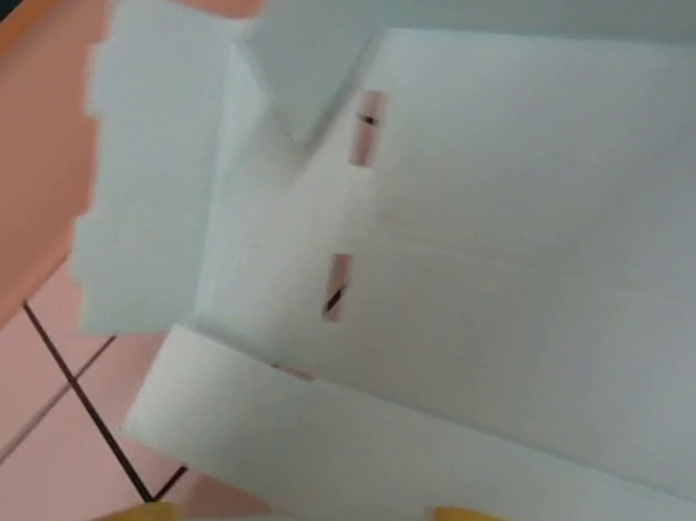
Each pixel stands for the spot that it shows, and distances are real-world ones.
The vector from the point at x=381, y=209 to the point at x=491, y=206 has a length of 2.9 centimeters.
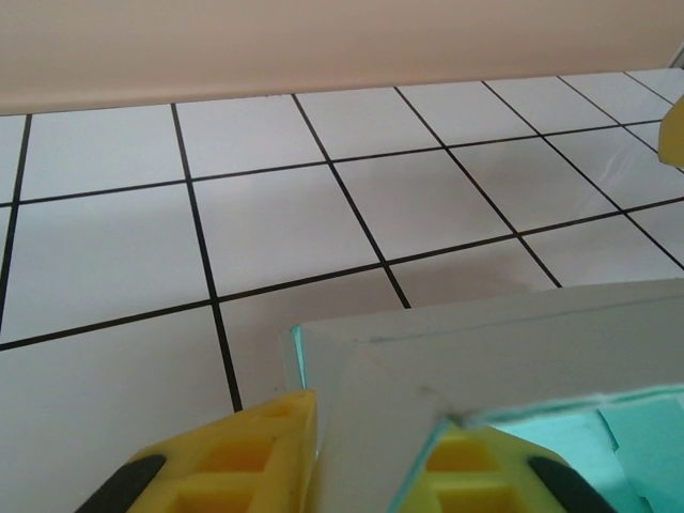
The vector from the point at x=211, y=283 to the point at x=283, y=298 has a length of 4.1 centimeters.
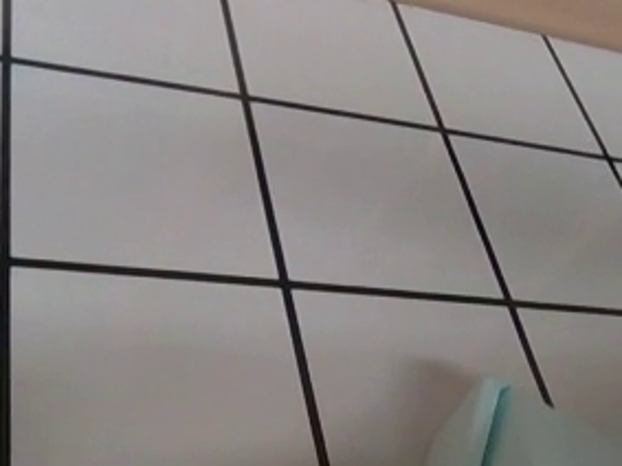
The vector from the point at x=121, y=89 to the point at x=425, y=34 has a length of 18.6 centimeters.
